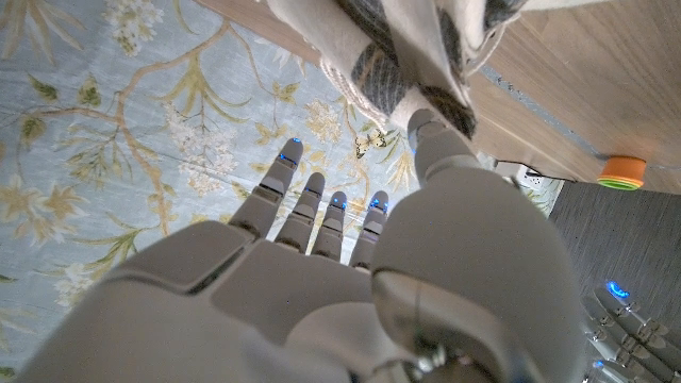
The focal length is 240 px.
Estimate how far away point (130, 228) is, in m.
0.42
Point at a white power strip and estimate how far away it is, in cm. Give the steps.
Pixel: (509, 169)
Edges: (497, 162), (543, 184)
Size in the image = √((543 − 497)² + (184 − 162)²) = 51 px
Actual size ≈ 16.3 cm
Distance = focal length × actual size / size in the image = 240 × 16.3 / 51 = 76.7 cm
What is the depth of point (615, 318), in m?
0.28
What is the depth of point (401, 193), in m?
0.63
